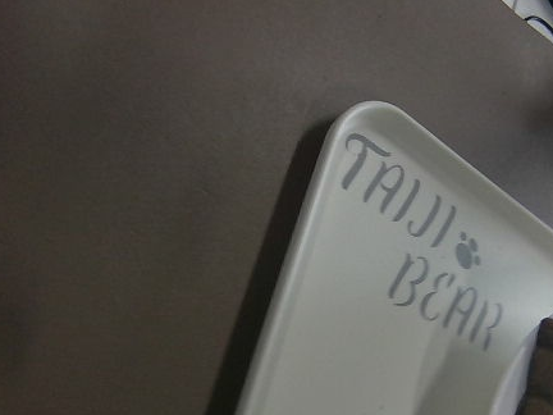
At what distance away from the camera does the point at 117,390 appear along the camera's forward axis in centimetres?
20.6

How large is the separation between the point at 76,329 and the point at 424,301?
0.169 m

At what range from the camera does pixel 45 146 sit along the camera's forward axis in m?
0.206

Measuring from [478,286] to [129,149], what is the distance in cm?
19.9

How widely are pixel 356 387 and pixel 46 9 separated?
19.5 cm

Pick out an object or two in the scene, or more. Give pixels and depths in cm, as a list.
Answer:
- tray [341,401]: 25.8 cm

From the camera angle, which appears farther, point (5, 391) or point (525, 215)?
point (525, 215)

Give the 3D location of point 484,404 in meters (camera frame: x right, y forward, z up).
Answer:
(0.110, 0.306, -0.104)

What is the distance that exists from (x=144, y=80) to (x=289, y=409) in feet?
0.467

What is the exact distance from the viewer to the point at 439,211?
1.016 ft

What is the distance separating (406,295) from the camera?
288mm

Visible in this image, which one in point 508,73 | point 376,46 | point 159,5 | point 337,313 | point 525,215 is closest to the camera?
point 159,5

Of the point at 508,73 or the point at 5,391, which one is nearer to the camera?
the point at 5,391

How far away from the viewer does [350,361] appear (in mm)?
264

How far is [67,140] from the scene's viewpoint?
8.28 inches

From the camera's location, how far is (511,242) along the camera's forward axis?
338mm

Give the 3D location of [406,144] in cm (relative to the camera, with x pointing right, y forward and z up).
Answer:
(6.6, 30.0, 3.2)

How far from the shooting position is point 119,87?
224mm
